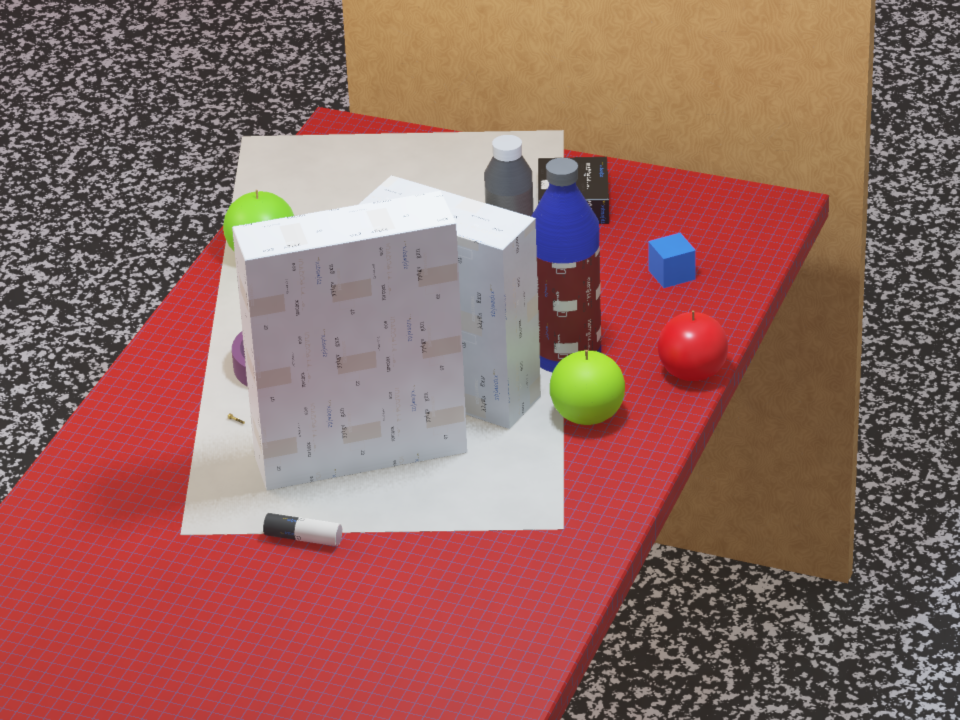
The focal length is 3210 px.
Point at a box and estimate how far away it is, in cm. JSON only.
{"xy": [352, 338], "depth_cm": 293.2}
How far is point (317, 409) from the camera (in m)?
2.967
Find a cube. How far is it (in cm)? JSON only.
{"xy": [672, 260], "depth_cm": 323.8}
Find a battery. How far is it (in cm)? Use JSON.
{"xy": [302, 529], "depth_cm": 292.8}
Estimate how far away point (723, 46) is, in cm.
345.6
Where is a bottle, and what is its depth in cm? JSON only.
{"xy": [566, 268], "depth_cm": 306.6}
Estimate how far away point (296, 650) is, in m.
2.819
